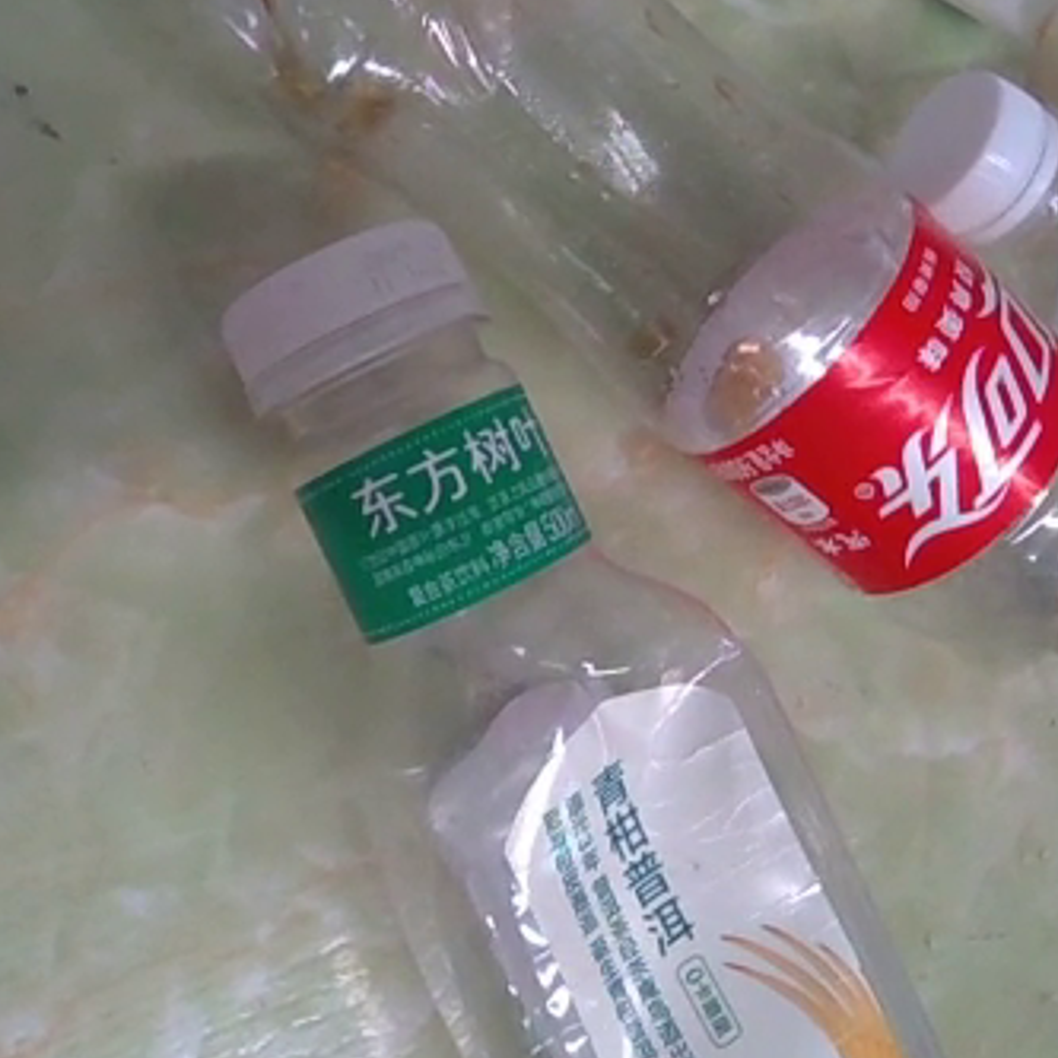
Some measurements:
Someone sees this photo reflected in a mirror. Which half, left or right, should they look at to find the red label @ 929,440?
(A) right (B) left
(B)
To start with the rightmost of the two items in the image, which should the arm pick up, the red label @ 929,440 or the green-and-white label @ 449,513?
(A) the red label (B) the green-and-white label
(A)
